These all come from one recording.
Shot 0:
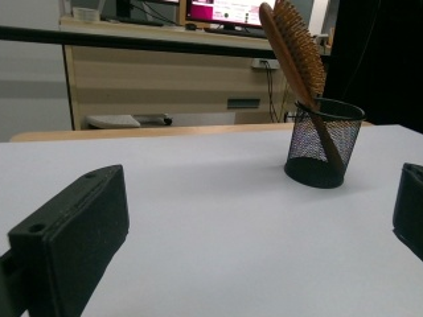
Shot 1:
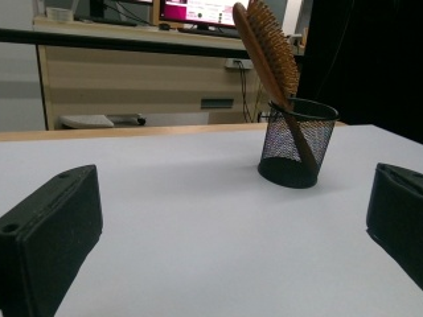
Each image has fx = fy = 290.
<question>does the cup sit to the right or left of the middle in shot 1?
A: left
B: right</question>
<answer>B</answer>
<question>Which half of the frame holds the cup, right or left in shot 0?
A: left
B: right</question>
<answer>B</answer>
